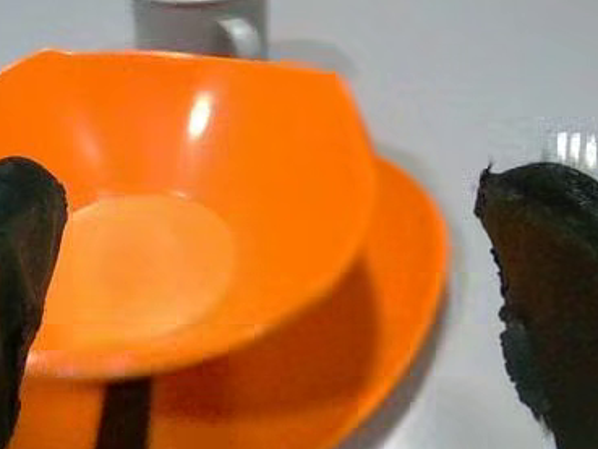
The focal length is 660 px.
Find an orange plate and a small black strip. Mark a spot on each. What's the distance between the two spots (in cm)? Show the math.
Orange plate: pixel (357, 354), depth: about 22.1 cm
Small black strip: pixel (122, 427), depth: about 20.8 cm
Gap in the image plane: about 7.9 cm
Depth gap = 22.1 - 20.8 = 1.3 cm
Distance = sqrt(gap in the image plane^2 + depth gap^2) = sqrt(7.9^2 + 1.3^2) = 8.0 cm
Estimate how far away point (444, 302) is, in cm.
24.7
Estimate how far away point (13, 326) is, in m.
0.078
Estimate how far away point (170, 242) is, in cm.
27.6
